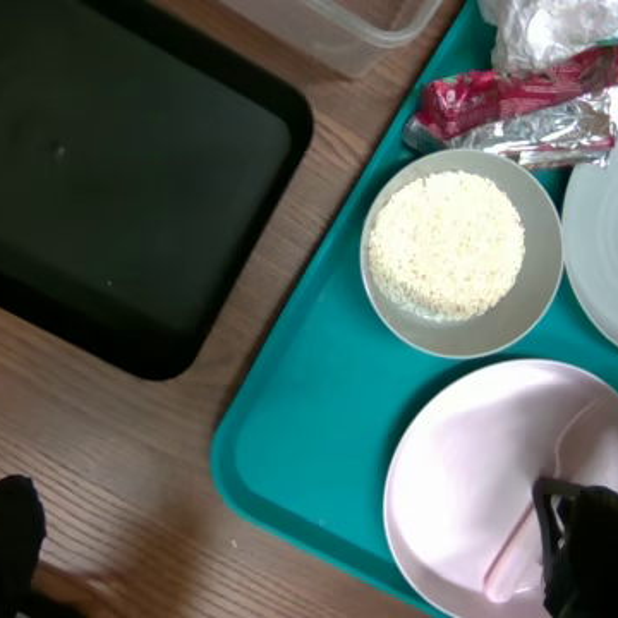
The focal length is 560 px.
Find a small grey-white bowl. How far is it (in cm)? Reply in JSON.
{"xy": [471, 337], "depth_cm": 35.5}
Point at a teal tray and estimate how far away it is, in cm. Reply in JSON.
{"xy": [337, 388], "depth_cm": 37.0}
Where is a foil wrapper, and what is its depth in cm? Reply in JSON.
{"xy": [563, 136], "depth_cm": 32.2}
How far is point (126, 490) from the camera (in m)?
0.368
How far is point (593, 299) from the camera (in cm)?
37.5
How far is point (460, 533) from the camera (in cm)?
38.5
